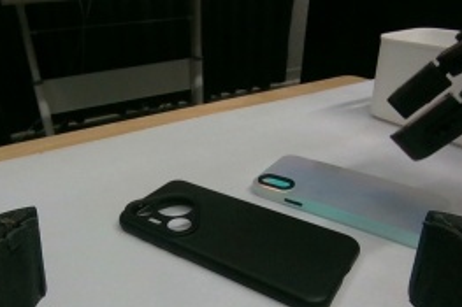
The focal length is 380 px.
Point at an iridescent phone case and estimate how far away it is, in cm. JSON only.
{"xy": [346, 200], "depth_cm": 30.7}
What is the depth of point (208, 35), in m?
2.29
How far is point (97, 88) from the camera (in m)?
1.75
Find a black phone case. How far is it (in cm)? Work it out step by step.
Pixel: (241, 242)
Edges: (148, 195), (341, 281)
Span in the image = sqrt((341 - 148)**2 + (281 - 195)**2) = 211 px
True span ~ 15.7 cm
Depth = focal length * true span / span in the image = 380 * 15.7 / 211 = 28.3 cm
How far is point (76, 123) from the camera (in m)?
2.14
